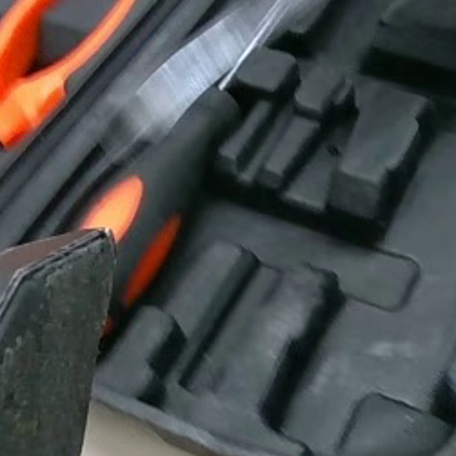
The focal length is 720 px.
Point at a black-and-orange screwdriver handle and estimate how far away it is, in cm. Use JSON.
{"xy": [146, 202], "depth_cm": 21.0}
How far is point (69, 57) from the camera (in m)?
0.237
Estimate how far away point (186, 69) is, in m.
0.232
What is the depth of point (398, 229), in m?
0.224
